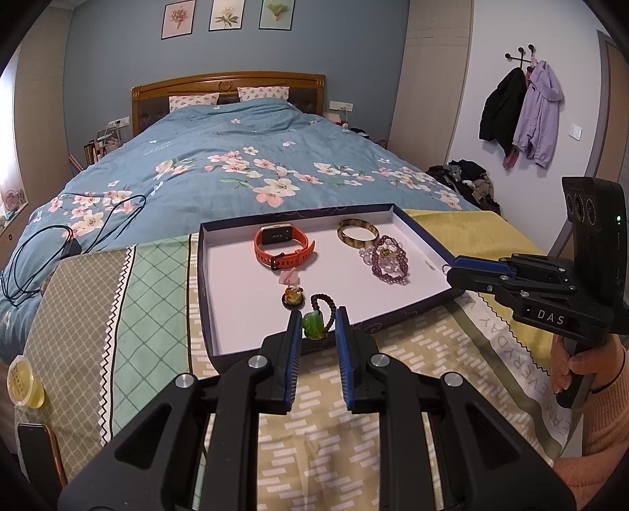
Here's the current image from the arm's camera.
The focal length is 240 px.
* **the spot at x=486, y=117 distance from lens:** 120.3 centimetres
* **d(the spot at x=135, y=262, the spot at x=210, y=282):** 12.1 centimetres
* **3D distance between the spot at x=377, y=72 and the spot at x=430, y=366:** 272.9 centimetres
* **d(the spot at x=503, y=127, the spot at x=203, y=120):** 203.6 centimetres
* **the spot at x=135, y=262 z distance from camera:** 25.0 centimetres
